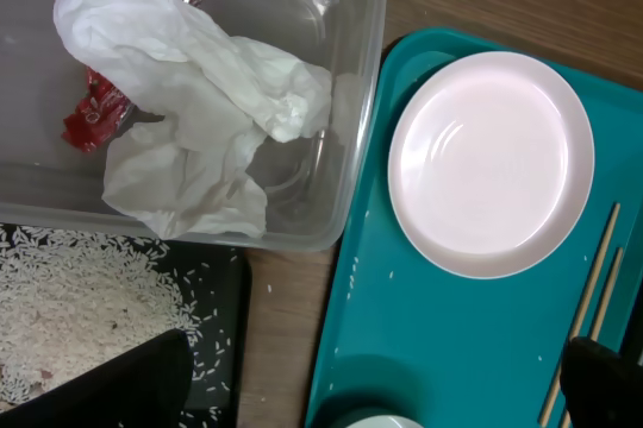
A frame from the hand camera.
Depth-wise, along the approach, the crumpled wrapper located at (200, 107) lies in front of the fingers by 16.7 centimetres.
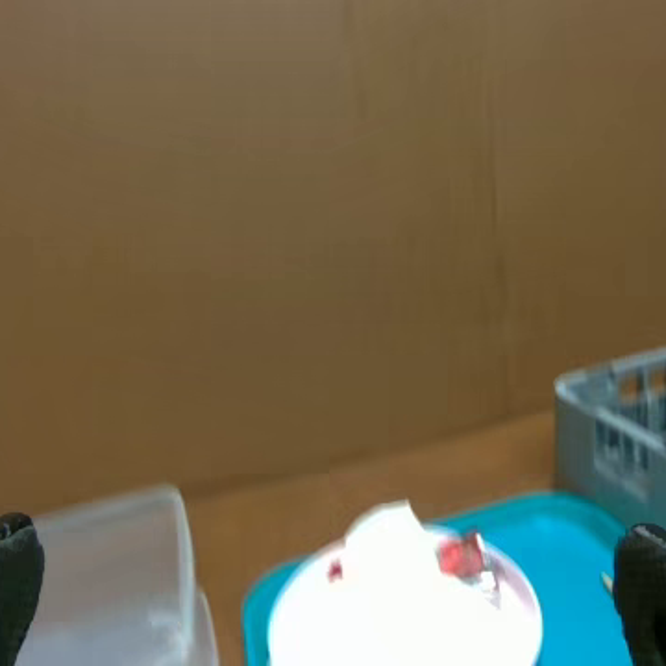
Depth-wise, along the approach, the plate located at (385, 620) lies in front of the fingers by 21.3 centimetres.
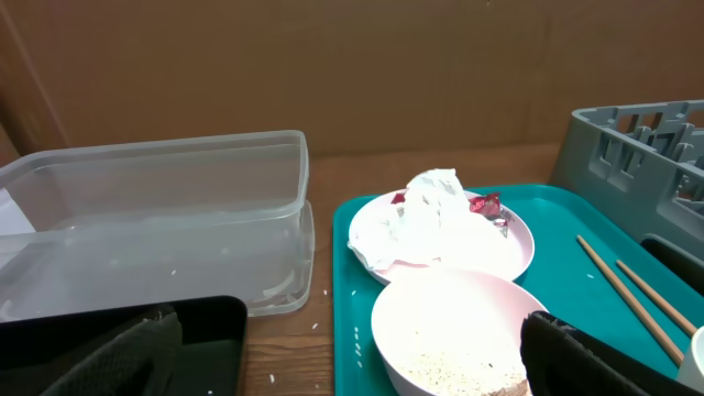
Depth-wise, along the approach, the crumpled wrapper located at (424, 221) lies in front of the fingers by 24.8 centimetres.
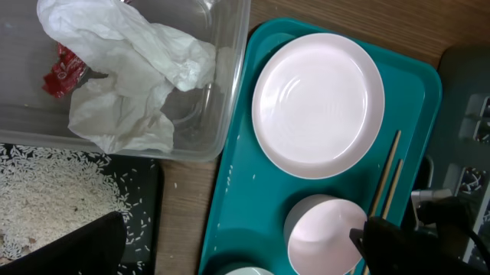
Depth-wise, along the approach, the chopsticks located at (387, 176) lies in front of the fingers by 24.3 centimetres.
